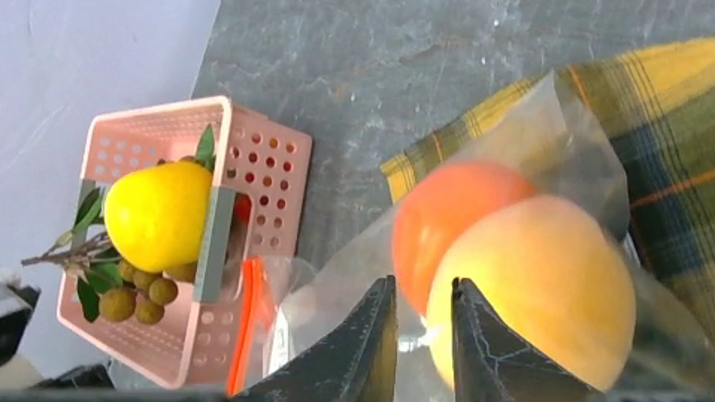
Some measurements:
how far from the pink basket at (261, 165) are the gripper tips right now Close to 31 centimeters.
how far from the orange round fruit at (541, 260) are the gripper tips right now Close to 7 centimeters.
